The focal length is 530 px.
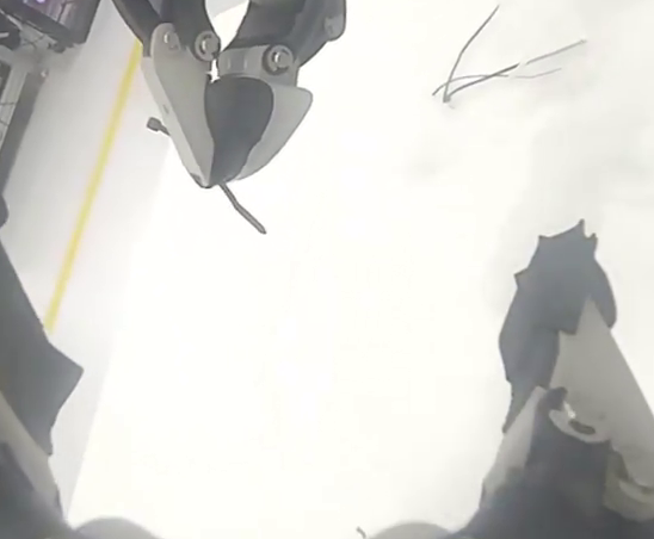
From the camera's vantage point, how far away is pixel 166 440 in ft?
1.75

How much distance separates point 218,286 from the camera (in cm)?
54.1

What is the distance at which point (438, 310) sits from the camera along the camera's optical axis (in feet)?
1.27

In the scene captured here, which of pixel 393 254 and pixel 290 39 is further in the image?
pixel 393 254

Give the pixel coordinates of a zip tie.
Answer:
(248, 217)

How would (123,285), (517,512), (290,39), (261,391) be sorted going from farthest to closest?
(123,285) → (261,391) → (290,39) → (517,512)

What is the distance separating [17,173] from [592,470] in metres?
3.45

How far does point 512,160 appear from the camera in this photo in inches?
14.93

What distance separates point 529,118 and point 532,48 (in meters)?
0.06

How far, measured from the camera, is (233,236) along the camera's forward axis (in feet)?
1.79

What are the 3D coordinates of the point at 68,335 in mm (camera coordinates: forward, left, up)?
(2056, 1047, -258)

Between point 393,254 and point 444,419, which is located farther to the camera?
point 393,254

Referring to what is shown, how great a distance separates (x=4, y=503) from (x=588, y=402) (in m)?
0.09

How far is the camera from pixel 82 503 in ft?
1.96

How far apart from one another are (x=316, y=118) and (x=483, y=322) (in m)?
0.26

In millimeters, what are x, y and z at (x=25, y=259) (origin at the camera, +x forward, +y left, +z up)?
(2508, 1522, 58)

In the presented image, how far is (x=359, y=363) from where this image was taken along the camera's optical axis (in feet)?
1.37

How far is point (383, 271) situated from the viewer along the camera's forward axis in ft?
1.39
